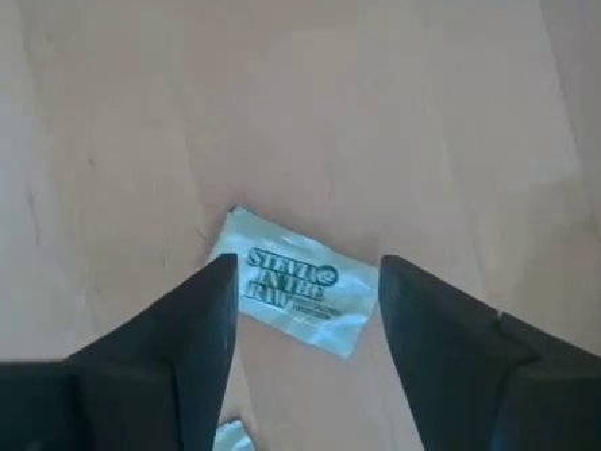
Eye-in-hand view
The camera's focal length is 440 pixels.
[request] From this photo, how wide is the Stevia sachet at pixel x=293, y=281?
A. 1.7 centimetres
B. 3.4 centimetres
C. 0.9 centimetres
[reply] B. 3.4 centimetres
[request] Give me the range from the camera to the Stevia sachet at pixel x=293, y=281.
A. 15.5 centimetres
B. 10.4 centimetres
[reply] A. 15.5 centimetres
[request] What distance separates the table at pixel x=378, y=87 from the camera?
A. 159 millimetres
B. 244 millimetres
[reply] A. 159 millimetres
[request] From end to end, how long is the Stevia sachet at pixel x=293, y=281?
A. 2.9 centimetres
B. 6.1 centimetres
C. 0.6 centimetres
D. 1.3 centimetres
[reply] B. 6.1 centimetres
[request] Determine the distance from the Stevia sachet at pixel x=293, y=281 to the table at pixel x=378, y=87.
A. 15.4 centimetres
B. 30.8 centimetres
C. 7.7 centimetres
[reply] C. 7.7 centimetres
